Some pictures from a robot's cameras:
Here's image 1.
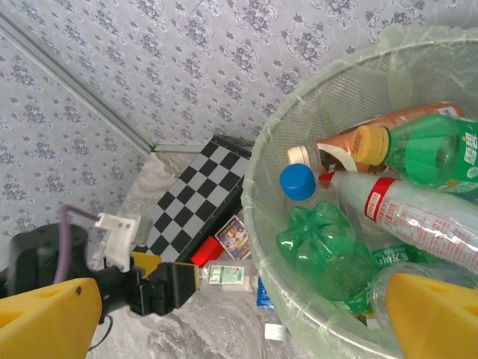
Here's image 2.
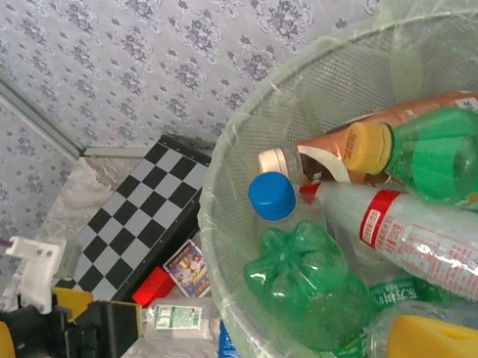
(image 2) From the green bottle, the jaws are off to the left as seen in the photo.
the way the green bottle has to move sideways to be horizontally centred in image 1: left.
